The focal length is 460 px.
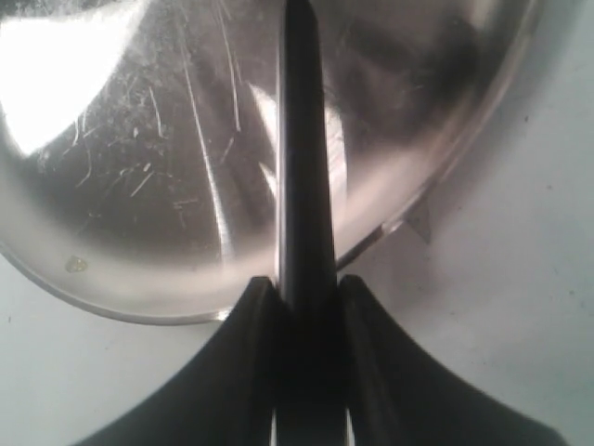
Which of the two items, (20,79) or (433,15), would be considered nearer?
(433,15)

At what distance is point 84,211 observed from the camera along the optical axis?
0.186m

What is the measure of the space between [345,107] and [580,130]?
0.213ft

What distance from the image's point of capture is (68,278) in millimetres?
178

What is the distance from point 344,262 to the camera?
0.141 m

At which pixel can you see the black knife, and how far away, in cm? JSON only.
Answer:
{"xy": [299, 139], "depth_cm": 11.7}

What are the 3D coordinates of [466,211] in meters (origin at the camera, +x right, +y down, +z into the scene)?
(0.049, 0.002, 0.133)

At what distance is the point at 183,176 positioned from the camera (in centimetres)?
16.8

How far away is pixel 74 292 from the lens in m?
0.174

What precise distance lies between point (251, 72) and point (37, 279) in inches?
4.61

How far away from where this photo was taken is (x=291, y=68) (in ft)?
0.414

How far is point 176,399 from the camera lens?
65 millimetres

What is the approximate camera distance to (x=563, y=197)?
0.123 metres

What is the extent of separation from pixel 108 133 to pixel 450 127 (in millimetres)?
131

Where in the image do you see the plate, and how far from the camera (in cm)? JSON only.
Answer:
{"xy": [121, 186], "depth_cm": 18.0}

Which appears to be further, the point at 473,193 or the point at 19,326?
the point at 19,326

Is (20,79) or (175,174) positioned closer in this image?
(175,174)

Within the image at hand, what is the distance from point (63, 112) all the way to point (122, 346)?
0.100 metres

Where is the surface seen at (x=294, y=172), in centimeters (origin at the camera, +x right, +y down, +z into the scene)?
(0.0, -0.8, 11.3)
